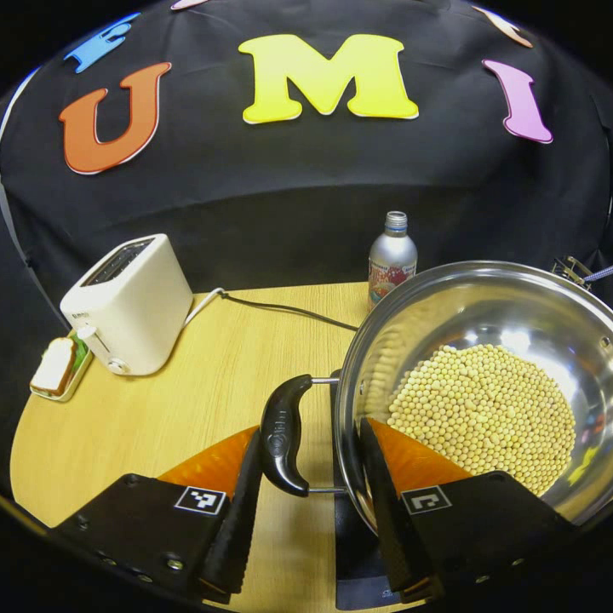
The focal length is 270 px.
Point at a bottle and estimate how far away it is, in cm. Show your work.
Pixel: (392, 256)
Endpoints: (368, 258), (416, 260)
Size in pixels = sqrt((416 - 368)^2 + (260 - 258)^2) = 48 px
Actual size: about 5.8 cm
Distance = focal length * actual size / size in pixels = 270 * 5.8 / 48 = 32.6 cm
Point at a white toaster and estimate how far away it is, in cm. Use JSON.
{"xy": [132, 302], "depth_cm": 29.0}
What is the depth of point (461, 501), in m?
0.06
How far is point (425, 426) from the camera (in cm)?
17.7
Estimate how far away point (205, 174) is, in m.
0.44
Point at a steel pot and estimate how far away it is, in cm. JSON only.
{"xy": [511, 310], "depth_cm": 20.9}
